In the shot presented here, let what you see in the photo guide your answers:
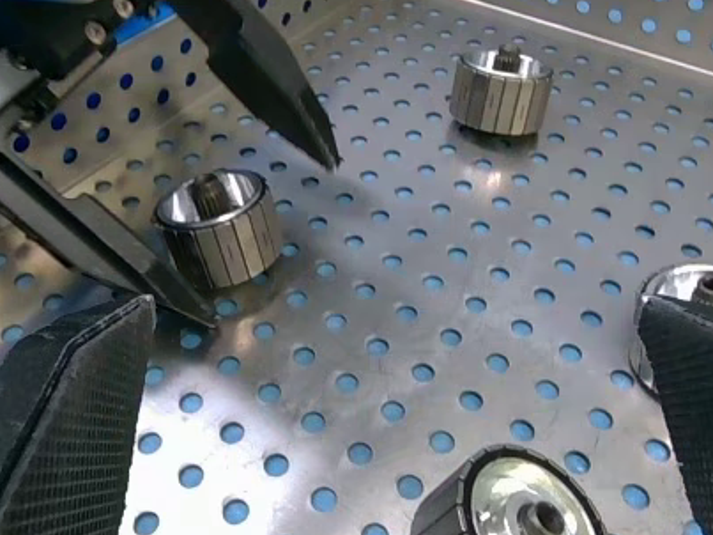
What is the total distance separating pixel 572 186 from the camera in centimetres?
25.1

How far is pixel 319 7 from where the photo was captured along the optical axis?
0.326 meters

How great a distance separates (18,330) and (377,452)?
0.114 metres

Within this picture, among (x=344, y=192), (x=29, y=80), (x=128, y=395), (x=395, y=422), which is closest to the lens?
(x=128, y=395)

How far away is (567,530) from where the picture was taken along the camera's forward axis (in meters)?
0.140

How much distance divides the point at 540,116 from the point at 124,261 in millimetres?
164

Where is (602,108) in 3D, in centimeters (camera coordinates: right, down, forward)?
(9.8, -6.3, 28.3)

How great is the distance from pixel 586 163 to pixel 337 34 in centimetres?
13.3

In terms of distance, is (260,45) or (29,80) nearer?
(29,80)

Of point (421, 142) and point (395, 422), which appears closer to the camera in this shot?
point (395, 422)

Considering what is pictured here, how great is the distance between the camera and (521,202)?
245mm

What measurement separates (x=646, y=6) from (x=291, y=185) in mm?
178

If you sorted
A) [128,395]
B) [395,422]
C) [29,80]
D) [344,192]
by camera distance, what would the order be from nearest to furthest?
[128,395], [29,80], [395,422], [344,192]

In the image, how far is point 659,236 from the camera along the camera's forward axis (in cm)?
23.4

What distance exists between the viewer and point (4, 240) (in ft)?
0.744

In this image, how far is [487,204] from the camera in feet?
0.803

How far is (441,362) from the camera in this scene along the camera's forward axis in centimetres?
20.0

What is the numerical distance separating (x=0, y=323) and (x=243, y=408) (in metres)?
0.082

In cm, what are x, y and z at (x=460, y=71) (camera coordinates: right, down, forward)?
(3.8, -7.3, 25.9)

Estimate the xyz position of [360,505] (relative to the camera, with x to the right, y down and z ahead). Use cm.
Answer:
(0.1, 5.8, 17.1)

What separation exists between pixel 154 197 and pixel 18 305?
2.37 inches

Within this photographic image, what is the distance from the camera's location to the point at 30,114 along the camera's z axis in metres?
0.168

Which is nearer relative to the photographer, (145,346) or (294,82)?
(145,346)
